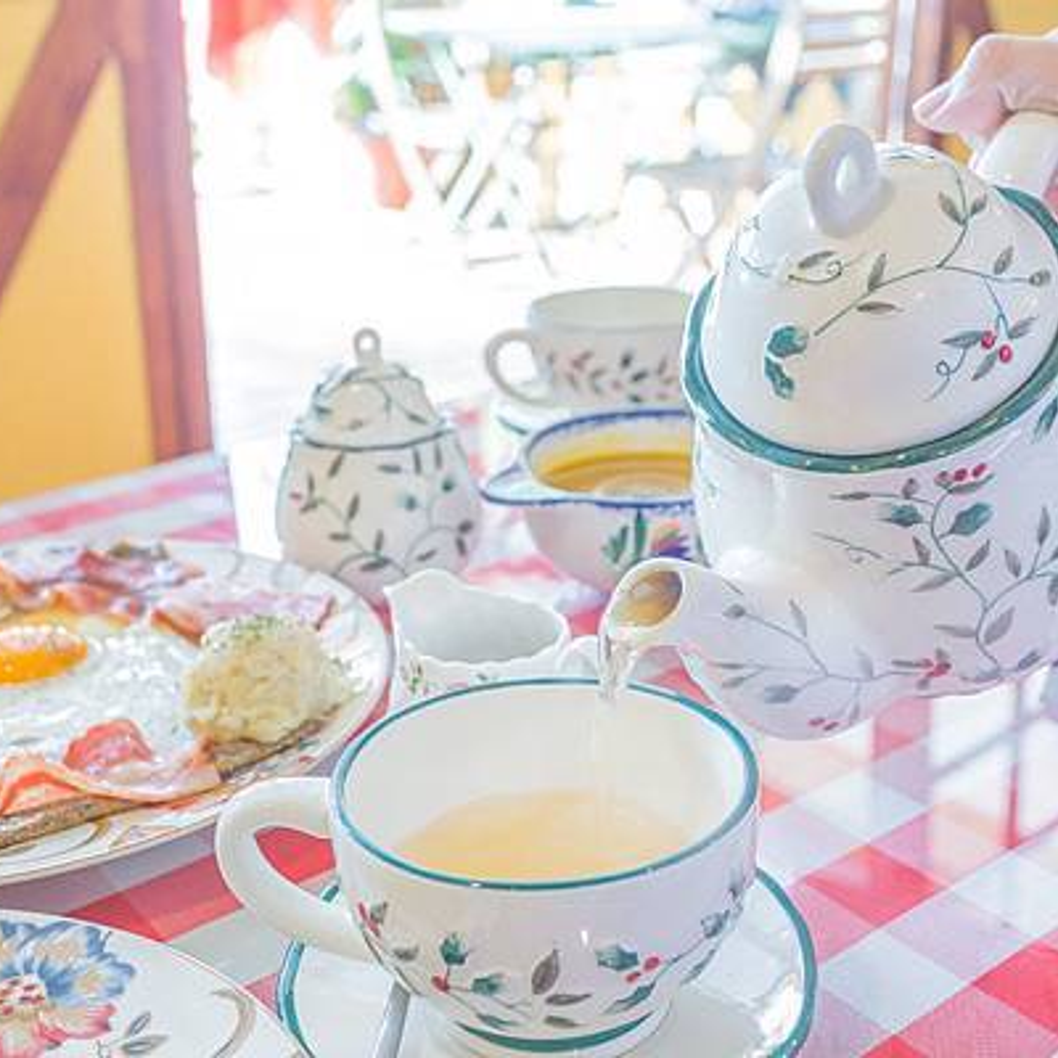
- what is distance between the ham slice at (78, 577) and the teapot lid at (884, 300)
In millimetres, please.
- About 395 mm apart.
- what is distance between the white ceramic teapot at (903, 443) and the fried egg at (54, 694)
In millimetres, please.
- About 337 mm apart.
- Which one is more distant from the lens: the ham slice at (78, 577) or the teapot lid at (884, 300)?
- The ham slice is the more distant one.
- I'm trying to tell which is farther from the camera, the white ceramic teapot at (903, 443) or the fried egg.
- It's the fried egg.
